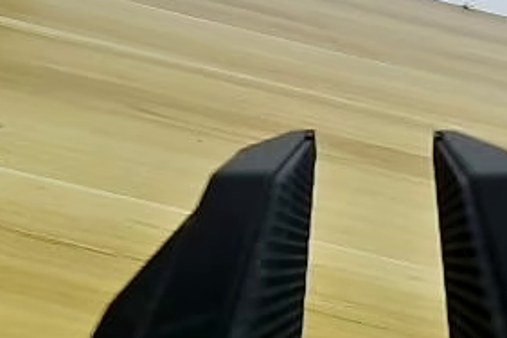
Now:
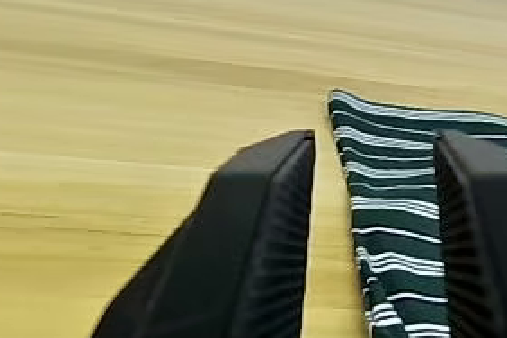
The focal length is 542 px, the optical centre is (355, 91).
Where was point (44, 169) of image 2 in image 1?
hidden
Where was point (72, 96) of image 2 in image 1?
hidden
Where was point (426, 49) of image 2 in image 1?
out of view
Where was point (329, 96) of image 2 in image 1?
hidden
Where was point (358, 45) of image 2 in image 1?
out of view
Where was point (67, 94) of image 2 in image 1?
hidden
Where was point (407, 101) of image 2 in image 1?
out of view
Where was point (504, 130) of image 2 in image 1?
out of view
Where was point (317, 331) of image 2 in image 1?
out of view
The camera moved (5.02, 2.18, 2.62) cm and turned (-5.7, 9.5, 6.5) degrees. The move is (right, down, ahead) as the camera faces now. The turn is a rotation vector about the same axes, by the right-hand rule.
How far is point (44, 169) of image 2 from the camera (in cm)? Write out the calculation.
In image 1: hidden, so can't triangulate
Depth by eye ~ 24.1 cm
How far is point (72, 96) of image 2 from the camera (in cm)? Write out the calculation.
In image 1: hidden, so can't triangulate
Depth by eye ~ 29.4 cm
